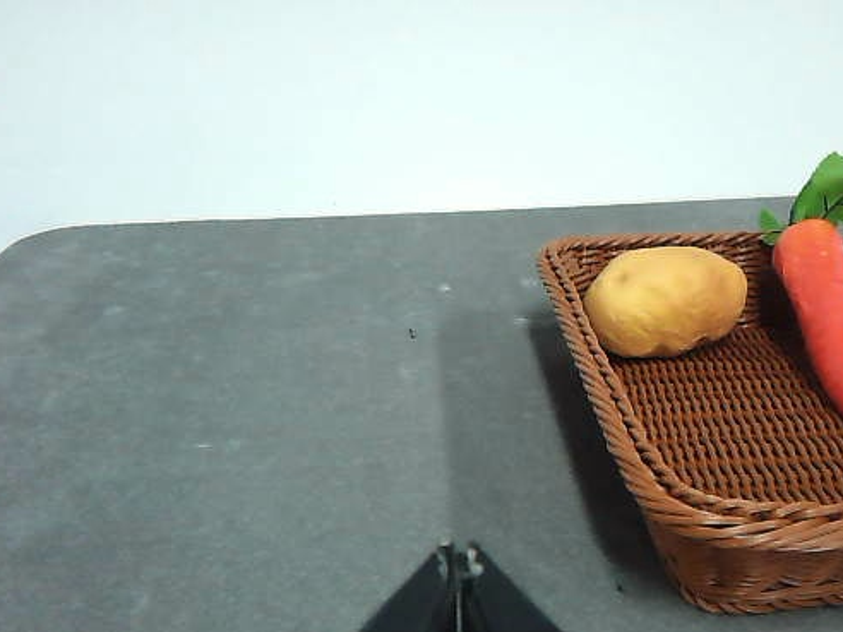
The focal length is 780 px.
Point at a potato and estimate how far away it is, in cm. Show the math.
Location: (660, 300)
Edges: (665, 247), (665, 355)
Size in pixels = 355 - 247 = 108 px
Real size ≈ 6.2 cm
Depth = focal length × real size / size in pixels = 780 × 6.2 / 108 = 44.8 cm
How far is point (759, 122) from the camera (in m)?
0.73
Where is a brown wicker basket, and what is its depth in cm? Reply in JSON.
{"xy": [778, 504], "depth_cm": 24.4}
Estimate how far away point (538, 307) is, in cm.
54.5
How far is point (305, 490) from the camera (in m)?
0.37
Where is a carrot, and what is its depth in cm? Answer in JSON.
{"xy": [809, 252], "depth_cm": 44.5}
